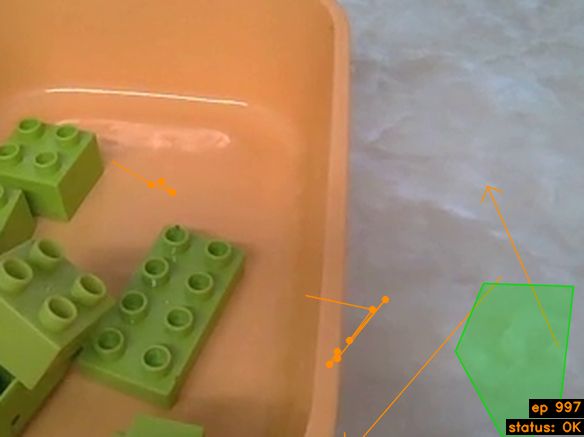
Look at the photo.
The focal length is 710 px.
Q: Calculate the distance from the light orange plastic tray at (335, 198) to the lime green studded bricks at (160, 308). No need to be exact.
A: That's roughly 8 cm.
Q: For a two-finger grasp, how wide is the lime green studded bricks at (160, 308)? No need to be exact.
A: My estimate is 3 cm.
